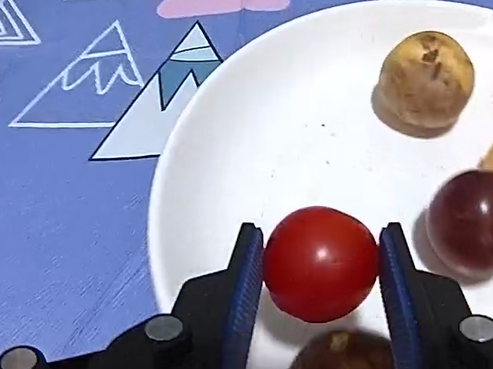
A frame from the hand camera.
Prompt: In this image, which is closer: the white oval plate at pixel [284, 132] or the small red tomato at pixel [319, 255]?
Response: the small red tomato

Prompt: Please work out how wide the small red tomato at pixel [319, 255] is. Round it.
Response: approximately 3 centimetres

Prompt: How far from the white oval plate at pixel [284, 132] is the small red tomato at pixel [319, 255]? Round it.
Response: approximately 11 centimetres

